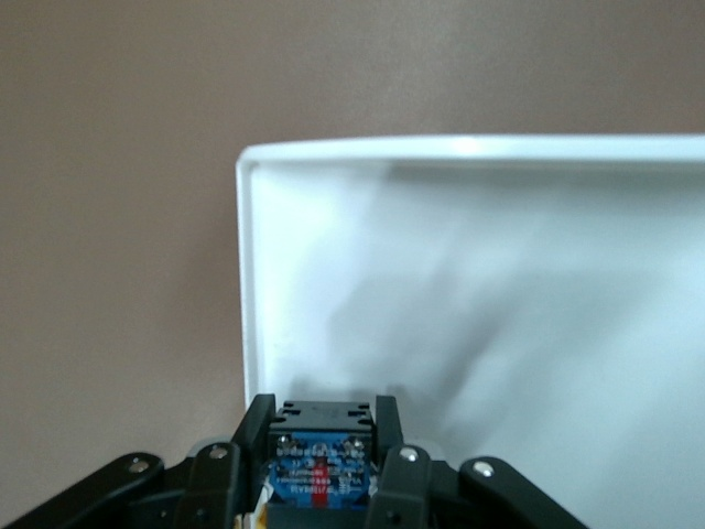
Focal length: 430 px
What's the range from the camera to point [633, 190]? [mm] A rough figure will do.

174

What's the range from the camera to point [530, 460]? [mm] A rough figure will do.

195

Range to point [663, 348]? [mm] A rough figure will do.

182

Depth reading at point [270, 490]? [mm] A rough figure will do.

135

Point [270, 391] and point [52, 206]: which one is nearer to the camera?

point [270, 391]

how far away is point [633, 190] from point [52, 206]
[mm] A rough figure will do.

414

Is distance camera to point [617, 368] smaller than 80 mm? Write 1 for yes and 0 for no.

0

